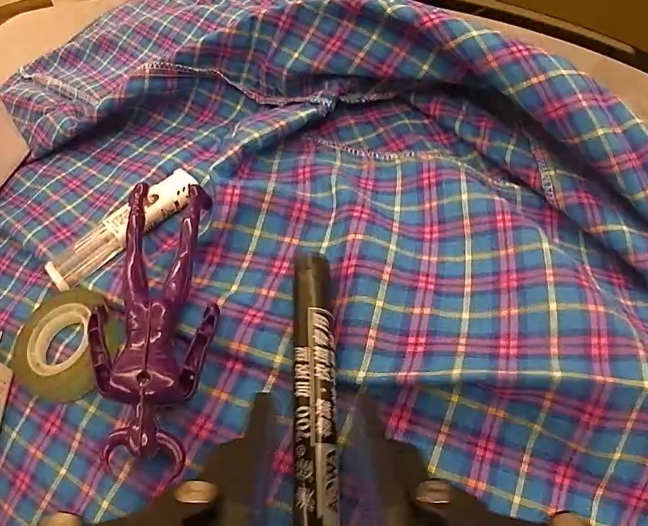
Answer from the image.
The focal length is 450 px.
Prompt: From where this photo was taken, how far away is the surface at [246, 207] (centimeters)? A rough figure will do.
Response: Approximately 19 centimeters

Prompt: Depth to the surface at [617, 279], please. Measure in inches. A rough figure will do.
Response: Approximately 6 inches

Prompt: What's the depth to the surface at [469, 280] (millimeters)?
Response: Approximately 156 millimeters

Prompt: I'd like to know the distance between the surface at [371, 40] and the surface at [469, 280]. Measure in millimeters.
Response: Approximately 128 millimeters

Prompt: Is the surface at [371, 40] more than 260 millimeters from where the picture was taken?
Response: No

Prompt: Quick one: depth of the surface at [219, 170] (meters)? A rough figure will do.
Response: Approximately 0.19 meters

